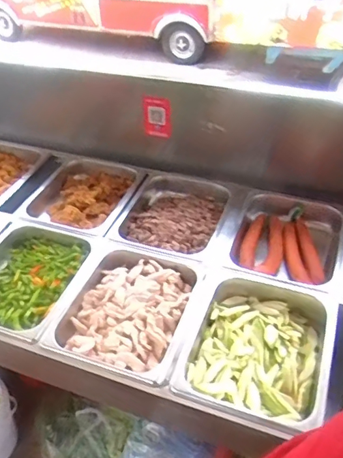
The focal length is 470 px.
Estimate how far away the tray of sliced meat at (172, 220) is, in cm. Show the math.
Endpoints: (107, 235), (236, 200)
Real span ~ 36.8 cm
Apparent span = sqrt((236 - 107)**2 + (235 - 200)**2) = 134 px
Depth = focal length * real span / apparent span = 470 * 36.8 / 134 = 129.1 cm
